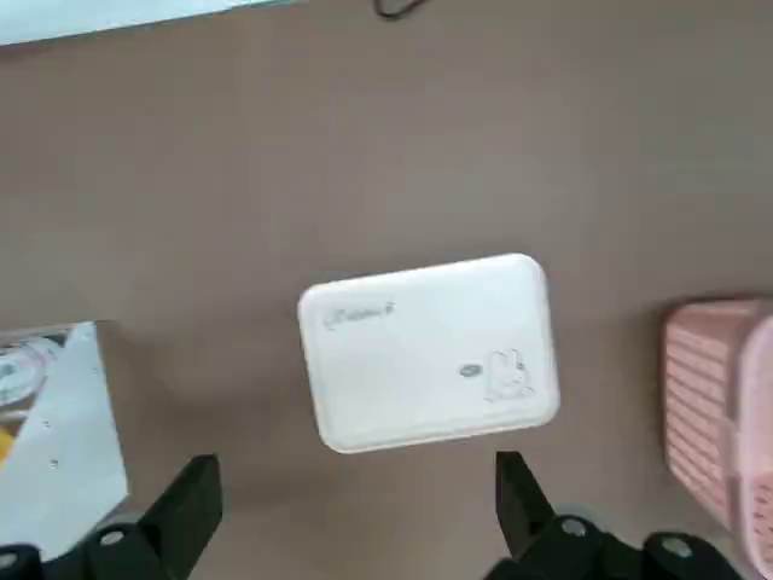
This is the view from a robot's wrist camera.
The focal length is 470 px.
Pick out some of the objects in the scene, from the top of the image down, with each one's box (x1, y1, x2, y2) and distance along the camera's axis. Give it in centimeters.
1. white rectangular plastic box: [298, 254, 559, 453]; 59.2 cm
2. pink plastic basket: [663, 300, 773, 580]; 46.3 cm
3. white open box: [0, 321, 128, 559]; 51.0 cm

